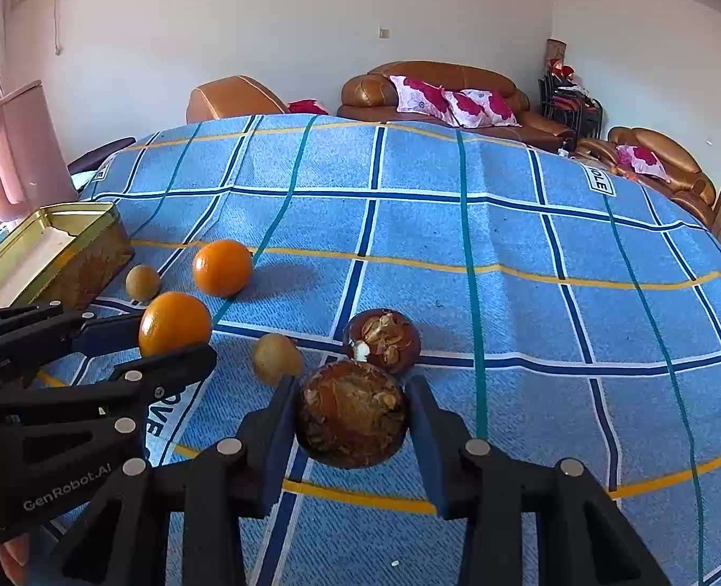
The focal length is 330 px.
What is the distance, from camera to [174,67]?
160.6 cm

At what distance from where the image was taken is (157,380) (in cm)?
10.5

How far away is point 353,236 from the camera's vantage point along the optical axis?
9.89 inches

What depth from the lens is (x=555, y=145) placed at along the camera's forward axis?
7.850 ft

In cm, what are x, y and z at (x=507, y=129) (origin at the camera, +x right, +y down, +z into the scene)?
(120.2, -133.5, 222.7)

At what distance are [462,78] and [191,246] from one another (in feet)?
9.851

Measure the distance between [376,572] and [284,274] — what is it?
0.185 m

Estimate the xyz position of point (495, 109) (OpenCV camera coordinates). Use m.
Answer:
(1.141, -1.540, 2.259)

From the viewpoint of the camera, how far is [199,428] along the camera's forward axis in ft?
0.438

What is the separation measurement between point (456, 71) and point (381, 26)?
2.551 feet

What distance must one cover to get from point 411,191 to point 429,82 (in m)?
2.606

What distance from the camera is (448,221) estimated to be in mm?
257

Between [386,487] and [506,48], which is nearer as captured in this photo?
[386,487]

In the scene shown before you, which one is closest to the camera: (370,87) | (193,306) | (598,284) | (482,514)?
(482,514)

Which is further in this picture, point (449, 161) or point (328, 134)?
point (328, 134)

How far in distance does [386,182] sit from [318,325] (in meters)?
0.154

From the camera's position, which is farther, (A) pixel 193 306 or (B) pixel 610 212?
(B) pixel 610 212

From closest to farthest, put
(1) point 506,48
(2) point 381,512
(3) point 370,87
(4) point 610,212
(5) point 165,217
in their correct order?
(2) point 381,512 → (4) point 610,212 → (5) point 165,217 → (3) point 370,87 → (1) point 506,48

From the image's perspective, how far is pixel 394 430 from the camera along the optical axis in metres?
0.099

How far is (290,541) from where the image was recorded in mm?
98

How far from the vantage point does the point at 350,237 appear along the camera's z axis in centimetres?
25.0

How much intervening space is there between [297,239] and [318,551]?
8.26 inches

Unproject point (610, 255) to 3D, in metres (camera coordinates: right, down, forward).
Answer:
(0.216, -0.034, 0.221)
